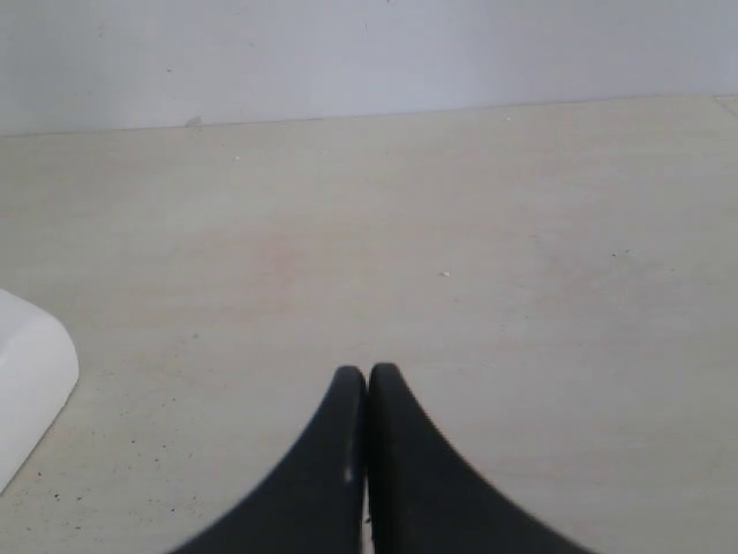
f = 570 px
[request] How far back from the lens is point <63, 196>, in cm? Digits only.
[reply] 57.6
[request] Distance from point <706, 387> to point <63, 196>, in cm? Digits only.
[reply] 57.4
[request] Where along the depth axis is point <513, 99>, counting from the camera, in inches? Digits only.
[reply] 26.5
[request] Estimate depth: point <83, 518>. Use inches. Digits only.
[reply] 11.7
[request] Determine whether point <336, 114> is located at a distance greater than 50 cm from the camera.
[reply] yes
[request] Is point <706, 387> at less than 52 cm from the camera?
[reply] yes
